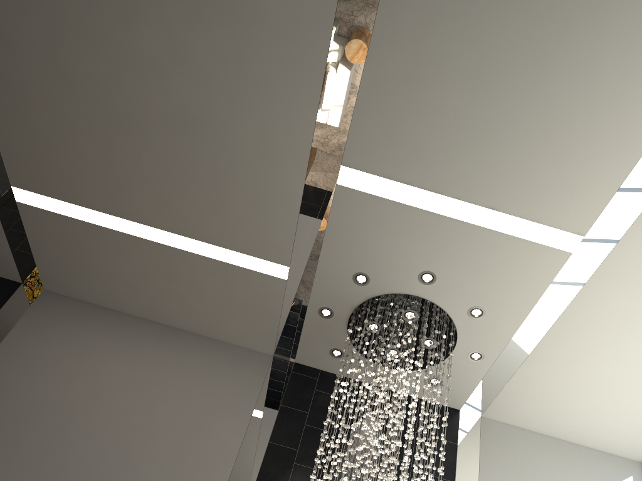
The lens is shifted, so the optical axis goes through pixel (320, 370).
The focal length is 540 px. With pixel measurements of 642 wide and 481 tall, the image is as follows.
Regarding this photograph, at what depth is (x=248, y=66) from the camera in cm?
446

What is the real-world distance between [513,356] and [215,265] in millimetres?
3641

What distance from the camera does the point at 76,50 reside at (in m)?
4.66

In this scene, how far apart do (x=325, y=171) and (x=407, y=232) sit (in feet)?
3.25

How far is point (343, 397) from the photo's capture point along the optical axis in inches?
224

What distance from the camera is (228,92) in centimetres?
466

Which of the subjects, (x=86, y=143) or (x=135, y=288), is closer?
(x=86, y=143)

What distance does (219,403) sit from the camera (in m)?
6.70

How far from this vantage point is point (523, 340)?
6.12m

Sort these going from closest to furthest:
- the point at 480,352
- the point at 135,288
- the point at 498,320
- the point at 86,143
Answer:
the point at 86,143
the point at 498,320
the point at 480,352
the point at 135,288

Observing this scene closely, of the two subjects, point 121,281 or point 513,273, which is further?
point 121,281

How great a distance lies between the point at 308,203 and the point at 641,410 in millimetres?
4716

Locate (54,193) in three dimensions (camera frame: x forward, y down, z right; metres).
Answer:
(5.94, -1.95, -2.92)

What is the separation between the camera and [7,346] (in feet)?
21.8

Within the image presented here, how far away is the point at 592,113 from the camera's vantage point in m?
4.17

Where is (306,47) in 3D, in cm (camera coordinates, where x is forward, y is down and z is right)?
(425, -254, -12)

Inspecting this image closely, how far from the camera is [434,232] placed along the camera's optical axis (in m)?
5.29

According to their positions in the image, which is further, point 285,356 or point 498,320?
point 285,356

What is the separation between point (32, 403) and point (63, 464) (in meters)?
0.91

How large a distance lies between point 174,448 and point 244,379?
1.29 meters

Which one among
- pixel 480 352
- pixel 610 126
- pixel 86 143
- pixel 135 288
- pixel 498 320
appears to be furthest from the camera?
pixel 135 288

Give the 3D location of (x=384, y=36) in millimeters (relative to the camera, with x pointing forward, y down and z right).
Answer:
(4073, -2516, 479)

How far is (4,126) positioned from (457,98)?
174 inches
